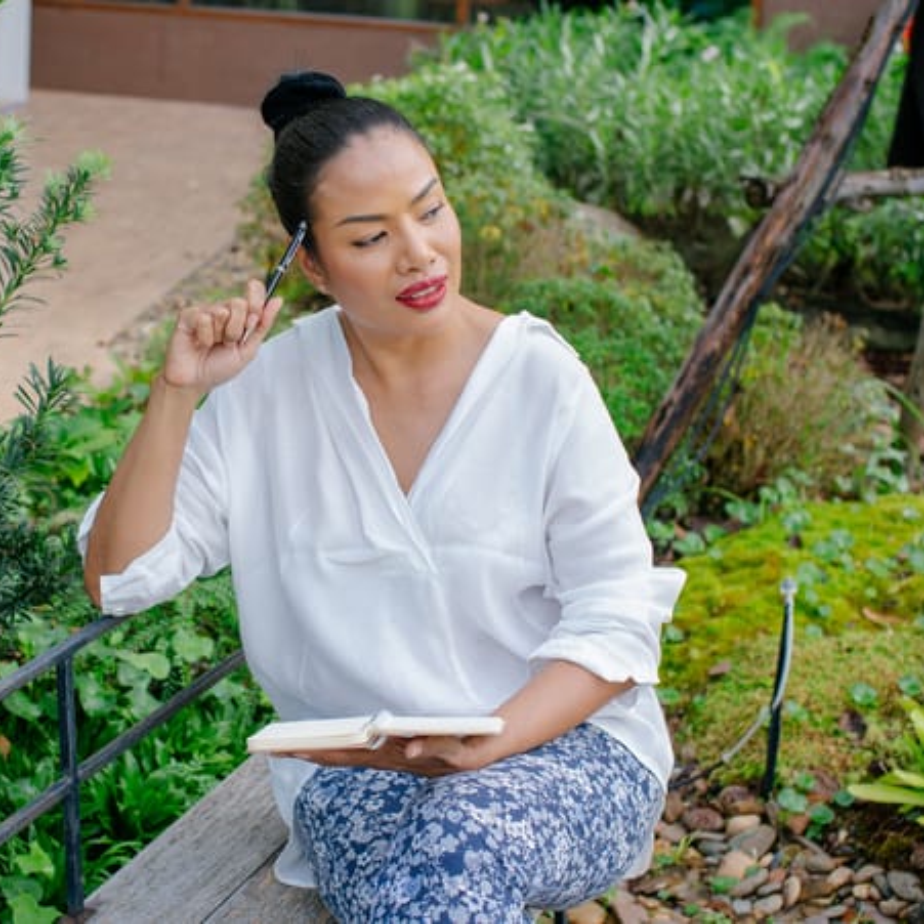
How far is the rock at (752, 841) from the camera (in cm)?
365.4
